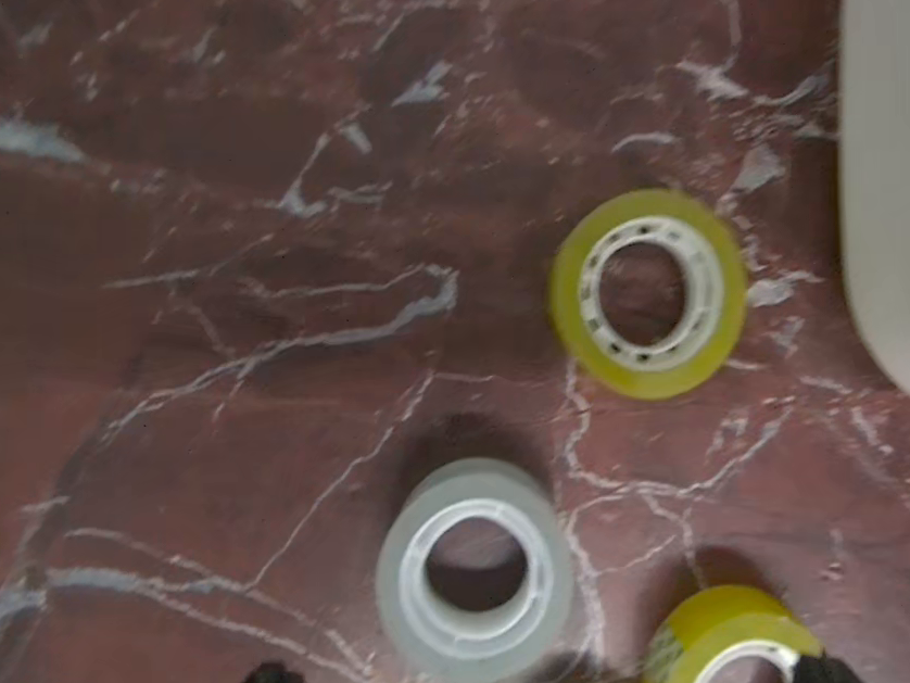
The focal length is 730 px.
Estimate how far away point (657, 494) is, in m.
0.197
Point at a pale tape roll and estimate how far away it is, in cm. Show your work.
Location: (472, 648)
Opposite edges: (395, 522), (561, 627)
Size in the image = √((561 - 395)² + (627 - 522)²) = 196 px
True size ≈ 4.6 cm
Distance = focal length × true size / size in the image = 730 × 4.6 / 196 = 17.1 cm
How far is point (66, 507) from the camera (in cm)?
18.2
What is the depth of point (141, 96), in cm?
18.6
